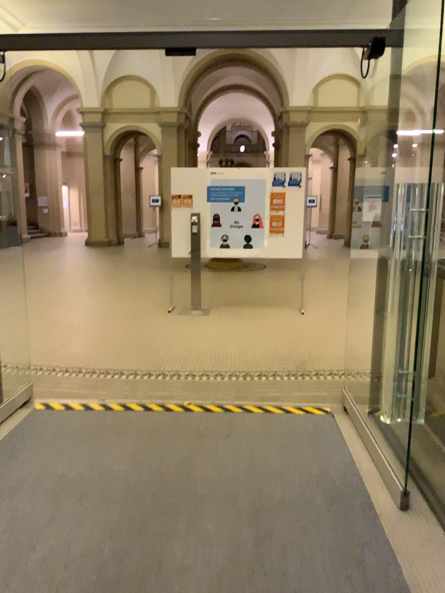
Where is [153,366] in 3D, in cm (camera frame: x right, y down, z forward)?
(-63, 69, 448)

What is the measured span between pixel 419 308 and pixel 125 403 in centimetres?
226

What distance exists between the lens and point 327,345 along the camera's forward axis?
4.99 m

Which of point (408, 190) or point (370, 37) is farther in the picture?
point (370, 37)

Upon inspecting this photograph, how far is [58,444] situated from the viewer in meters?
2.99

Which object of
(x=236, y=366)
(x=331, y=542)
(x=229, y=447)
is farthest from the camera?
(x=236, y=366)

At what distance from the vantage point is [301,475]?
8.73 ft

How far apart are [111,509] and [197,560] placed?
0.55 meters

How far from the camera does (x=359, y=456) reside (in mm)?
2846

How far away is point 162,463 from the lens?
2785 millimetres

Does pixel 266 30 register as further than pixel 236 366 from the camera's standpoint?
No

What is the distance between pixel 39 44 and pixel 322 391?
3154 millimetres

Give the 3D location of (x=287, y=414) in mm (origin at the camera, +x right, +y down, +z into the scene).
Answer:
(463, 877, 3453)

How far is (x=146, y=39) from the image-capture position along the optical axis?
121 inches

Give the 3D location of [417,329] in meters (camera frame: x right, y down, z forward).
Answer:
(0.91, 0.18, 2.28)

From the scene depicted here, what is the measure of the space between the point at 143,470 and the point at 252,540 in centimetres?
81

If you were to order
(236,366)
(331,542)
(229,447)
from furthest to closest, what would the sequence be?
(236,366) > (229,447) > (331,542)

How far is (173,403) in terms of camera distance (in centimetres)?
365

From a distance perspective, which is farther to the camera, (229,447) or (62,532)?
(229,447)

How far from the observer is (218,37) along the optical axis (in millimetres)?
3047

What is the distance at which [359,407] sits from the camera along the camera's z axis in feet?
11.6

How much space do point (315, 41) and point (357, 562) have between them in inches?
112

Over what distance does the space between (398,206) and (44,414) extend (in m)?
2.67
